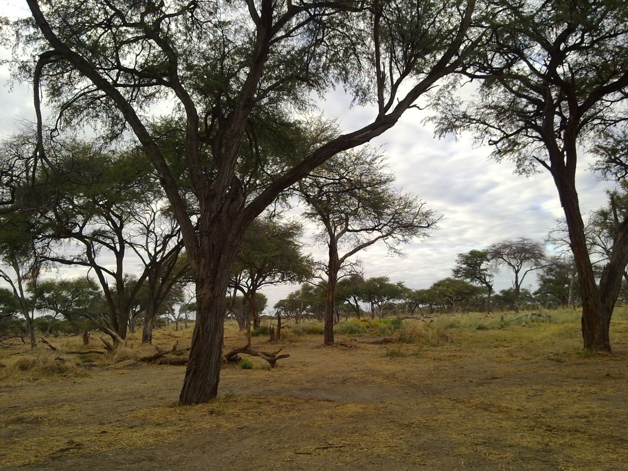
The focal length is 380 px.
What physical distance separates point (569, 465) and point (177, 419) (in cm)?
402

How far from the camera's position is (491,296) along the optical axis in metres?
49.0

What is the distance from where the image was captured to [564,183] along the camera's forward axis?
9.30 meters

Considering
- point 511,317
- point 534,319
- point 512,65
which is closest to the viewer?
point 512,65

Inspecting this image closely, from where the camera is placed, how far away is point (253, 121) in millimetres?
7625

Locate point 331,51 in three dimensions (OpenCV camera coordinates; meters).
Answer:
(0.35, -3.70, 7.71)

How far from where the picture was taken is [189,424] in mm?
4445

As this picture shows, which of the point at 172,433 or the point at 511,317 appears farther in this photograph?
the point at 511,317

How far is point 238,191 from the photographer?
19.0 feet

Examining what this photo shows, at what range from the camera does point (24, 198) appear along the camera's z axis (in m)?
6.27

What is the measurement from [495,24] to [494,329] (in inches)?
572

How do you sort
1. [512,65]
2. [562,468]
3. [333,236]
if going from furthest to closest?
1. [333,236]
2. [512,65]
3. [562,468]

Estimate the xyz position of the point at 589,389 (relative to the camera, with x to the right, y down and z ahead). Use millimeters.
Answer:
(4116, 2294, 5730)

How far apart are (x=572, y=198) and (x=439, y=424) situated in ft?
24.7

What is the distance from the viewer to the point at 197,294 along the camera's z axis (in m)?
5.32

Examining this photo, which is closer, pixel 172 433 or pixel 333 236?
pixel 172 433

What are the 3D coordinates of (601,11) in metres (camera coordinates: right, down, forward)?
(6.00, -4.68, 8.02)

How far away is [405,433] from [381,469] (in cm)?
102

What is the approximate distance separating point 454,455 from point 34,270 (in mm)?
12203

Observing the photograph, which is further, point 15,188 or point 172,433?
point 15,188

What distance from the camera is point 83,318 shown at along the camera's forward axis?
15031 mm

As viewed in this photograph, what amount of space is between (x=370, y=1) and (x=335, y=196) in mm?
4951

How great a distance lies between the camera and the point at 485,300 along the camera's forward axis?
47125 mm
